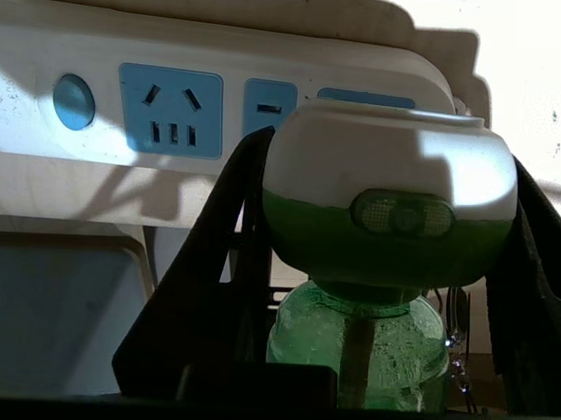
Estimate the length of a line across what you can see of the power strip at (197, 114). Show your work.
True size ≈ 5.6 cm
Opposite edges: (190, 172), (210, 24)
Size in the image = √((210 - 190)² + (172 - 24)²) = 149 px
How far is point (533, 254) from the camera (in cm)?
9.2
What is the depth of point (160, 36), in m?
0.154
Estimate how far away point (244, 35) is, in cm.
15.9
